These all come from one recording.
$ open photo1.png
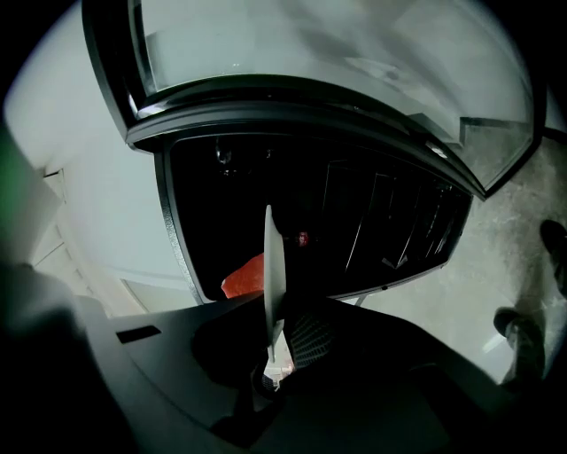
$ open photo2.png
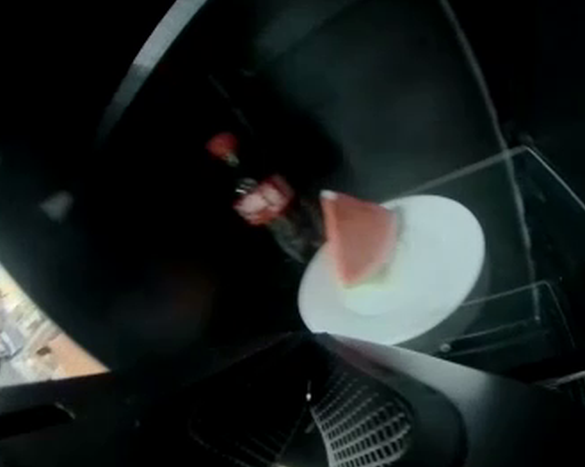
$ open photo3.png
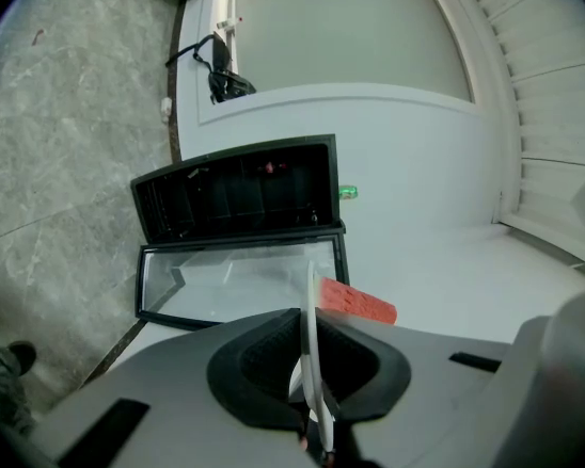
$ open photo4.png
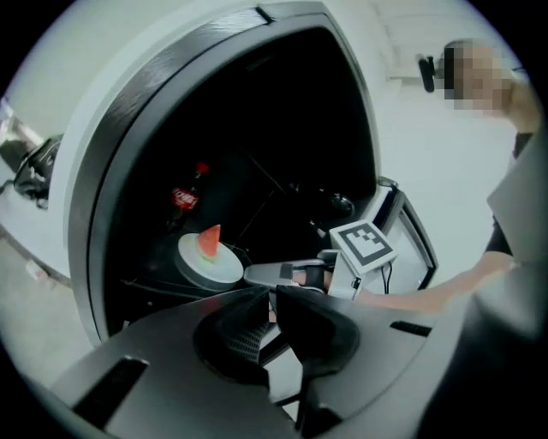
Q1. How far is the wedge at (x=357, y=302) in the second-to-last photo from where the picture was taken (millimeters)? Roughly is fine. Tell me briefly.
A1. Approximately 130 mm.

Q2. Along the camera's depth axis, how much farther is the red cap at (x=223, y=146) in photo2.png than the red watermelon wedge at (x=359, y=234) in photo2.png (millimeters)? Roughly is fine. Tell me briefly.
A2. Looks like 50 mm.

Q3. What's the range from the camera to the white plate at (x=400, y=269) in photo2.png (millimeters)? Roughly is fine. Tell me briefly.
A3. Somewhere near 192 mm.

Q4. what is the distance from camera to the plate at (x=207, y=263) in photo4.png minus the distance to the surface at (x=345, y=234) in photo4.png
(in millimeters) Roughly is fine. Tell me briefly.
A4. Roughly 84 mm.

